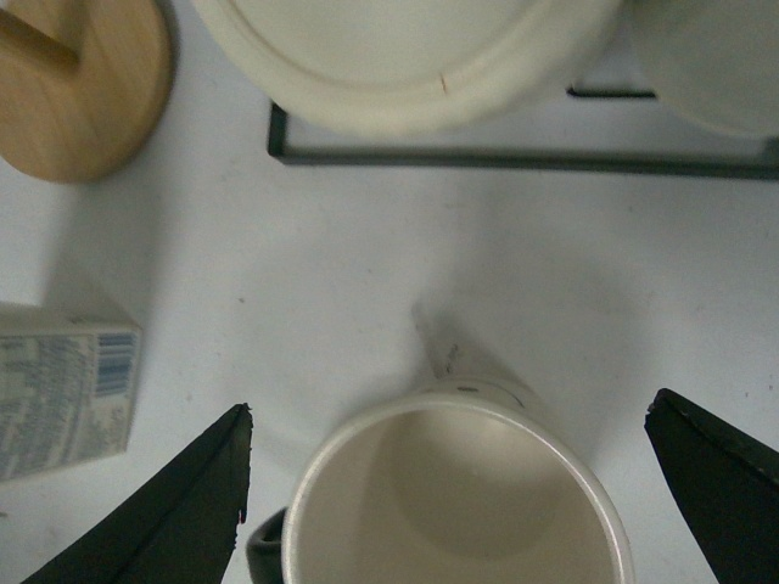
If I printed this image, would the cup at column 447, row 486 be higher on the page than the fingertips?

No.

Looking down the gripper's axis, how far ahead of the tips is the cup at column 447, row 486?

Approximately 6.8 centimetres.

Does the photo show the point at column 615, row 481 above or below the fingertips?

The point at column 615, row 481 appears below the fingertips in the photo.

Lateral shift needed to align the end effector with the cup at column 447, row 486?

1.7 centimetres right to line up with the cup at column 447, row 486.

